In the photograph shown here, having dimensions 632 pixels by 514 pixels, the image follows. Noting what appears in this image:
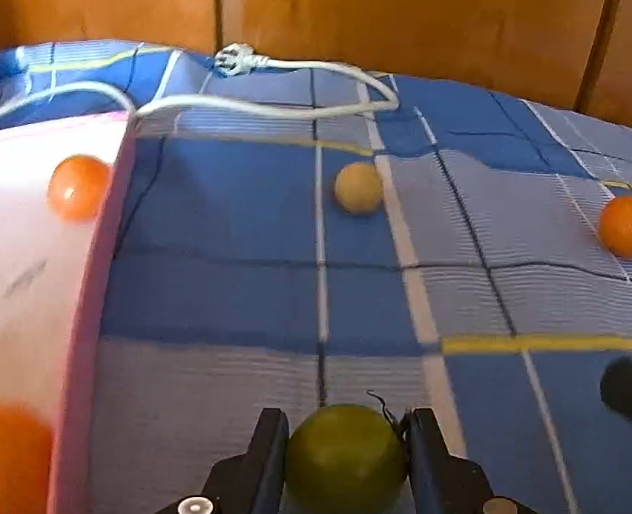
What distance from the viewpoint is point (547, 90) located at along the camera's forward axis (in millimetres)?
431

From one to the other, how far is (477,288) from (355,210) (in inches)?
2.87

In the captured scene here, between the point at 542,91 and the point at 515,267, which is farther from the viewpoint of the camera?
the point at 542,91

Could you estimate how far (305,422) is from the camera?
111 millimetres

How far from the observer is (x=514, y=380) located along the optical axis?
0.509ft

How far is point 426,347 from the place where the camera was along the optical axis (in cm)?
16.6

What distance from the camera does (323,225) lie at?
21.9cm

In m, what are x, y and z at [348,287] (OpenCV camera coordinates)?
(0.013, 0.012, 0.189)

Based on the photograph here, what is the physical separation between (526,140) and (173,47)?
0.317 meters

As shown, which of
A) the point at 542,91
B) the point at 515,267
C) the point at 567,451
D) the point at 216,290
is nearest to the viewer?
the point at 567,451

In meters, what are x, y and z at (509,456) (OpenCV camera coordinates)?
(0.064, 0.065, 0.129)

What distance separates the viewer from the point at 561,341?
0.563 feet

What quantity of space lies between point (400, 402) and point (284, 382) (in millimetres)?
40

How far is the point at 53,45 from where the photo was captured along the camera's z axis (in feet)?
1.187

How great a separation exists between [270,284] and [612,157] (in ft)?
1.084

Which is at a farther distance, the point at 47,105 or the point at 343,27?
the point at 343,27

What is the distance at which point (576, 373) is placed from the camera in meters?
0.157
